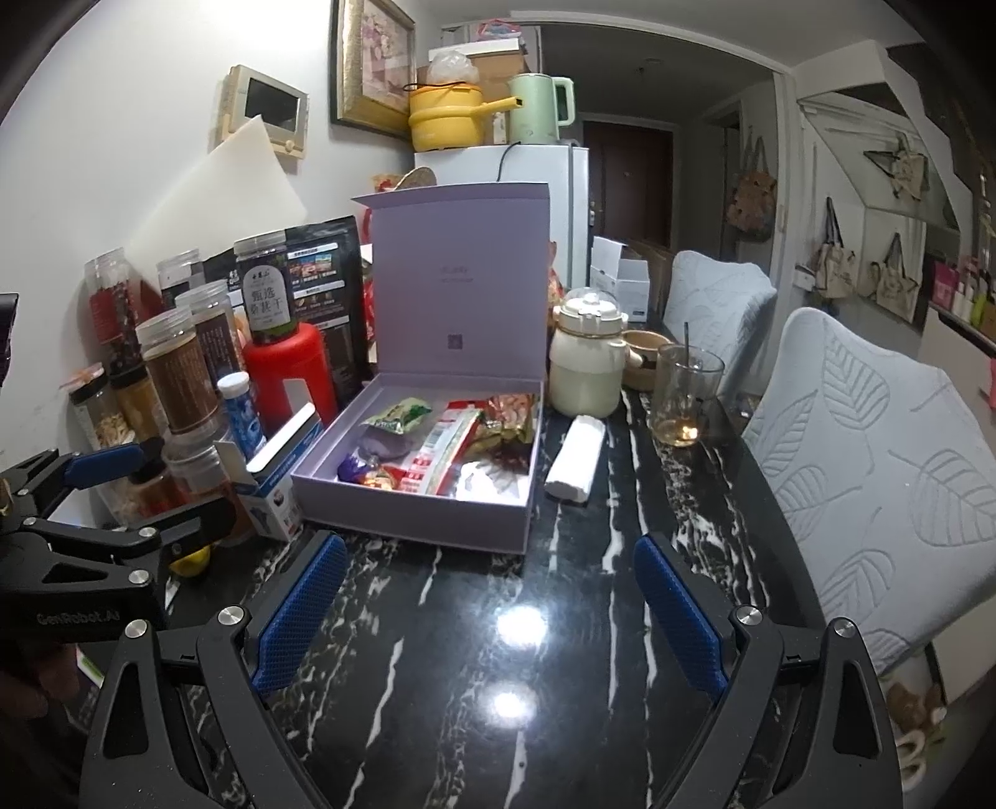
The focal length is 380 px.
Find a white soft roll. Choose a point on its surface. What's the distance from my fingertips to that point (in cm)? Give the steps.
Where the fingertips would meet: pixel (493, 530), depth ~ 12.9 cm
White soft roll: pixel (576, 458), depth ~ 39.6 cm
Forward = object depth - fingertip depth = 39.6 - 12.9 = 26.7 cm
Right of the fingertips ~ 9.0 cm
Down from the fingertips ~ -0.1 cm
Total distance = sqrt(forward**2 + right**2 + down**2) = sqrt(26.7**2 + 9.0**2 + (-0.1)**2) = 28.2 cm
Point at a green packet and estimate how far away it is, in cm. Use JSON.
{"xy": [399, 414], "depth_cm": 44.4}
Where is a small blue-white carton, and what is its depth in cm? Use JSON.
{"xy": [281, 480], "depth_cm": 31.5}
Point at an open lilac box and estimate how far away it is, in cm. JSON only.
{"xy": [411, 520], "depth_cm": 31.7}
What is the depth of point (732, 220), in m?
1.716
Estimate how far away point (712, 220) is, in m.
2.497
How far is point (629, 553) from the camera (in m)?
0.312
